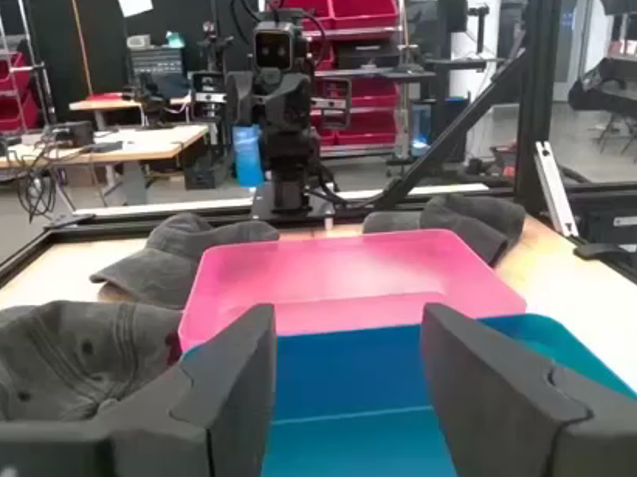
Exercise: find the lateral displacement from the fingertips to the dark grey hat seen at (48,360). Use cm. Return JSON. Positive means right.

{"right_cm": -21.6}

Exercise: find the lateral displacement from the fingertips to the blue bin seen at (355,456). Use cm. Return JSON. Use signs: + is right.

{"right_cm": 2.1}

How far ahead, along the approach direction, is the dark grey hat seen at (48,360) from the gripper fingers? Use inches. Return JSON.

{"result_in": 9.6}

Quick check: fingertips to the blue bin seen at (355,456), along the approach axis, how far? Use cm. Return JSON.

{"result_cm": 15.8}

